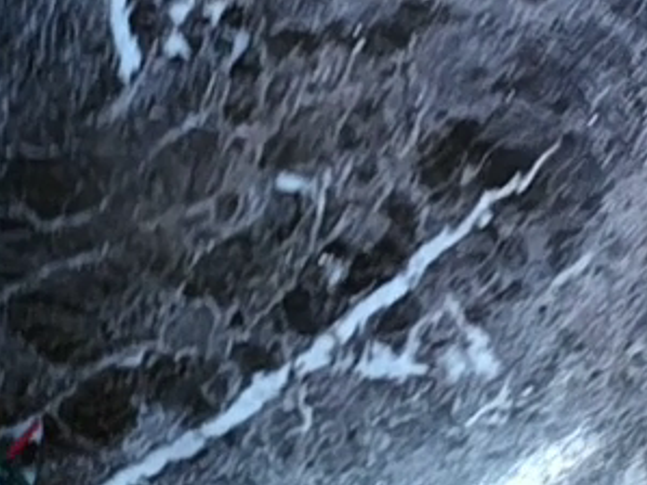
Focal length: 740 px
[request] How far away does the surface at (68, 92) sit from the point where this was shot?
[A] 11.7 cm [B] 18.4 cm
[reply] B
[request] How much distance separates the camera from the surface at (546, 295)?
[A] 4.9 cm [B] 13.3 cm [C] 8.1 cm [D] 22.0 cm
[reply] D
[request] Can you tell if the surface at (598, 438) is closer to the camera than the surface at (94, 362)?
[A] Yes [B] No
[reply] B
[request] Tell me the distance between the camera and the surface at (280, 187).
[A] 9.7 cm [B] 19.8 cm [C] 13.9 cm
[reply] B
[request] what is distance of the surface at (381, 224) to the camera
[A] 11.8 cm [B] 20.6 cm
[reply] B
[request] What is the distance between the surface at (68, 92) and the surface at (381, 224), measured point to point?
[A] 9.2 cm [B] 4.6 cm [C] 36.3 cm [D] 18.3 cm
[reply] A
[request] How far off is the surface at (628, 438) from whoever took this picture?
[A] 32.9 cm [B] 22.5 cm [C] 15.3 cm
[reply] B
